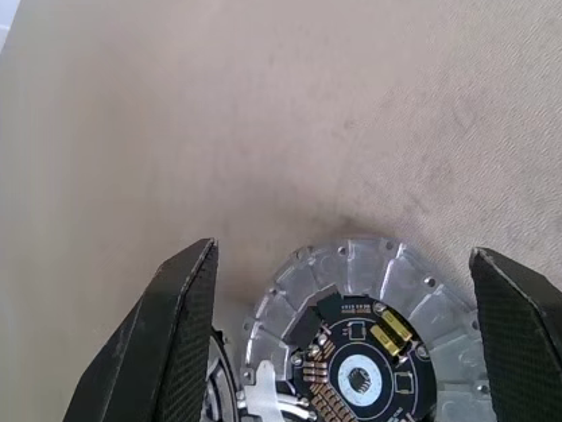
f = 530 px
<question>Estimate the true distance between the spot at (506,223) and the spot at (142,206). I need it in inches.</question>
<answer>9.7</answer>
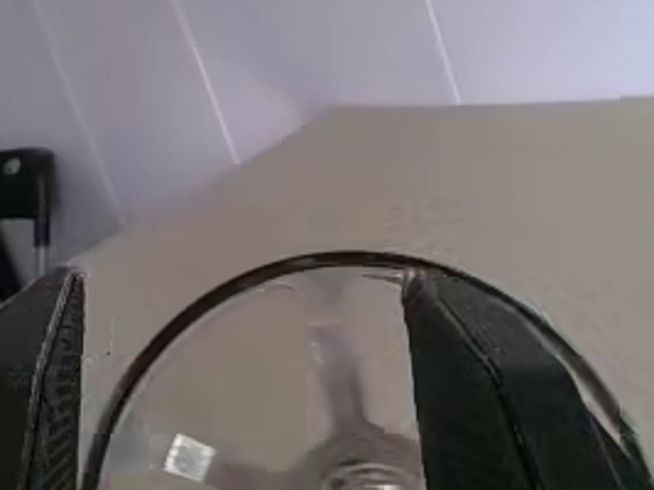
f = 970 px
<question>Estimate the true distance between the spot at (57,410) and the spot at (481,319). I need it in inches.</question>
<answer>1.6</answer>
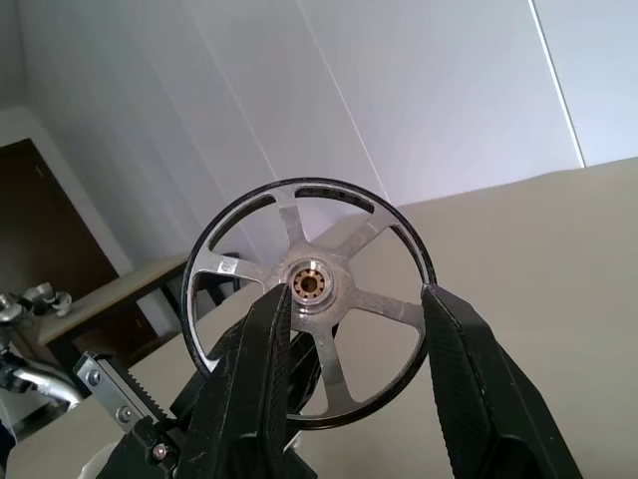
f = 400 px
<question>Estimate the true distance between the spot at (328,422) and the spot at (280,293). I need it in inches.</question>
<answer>1.8</answer>
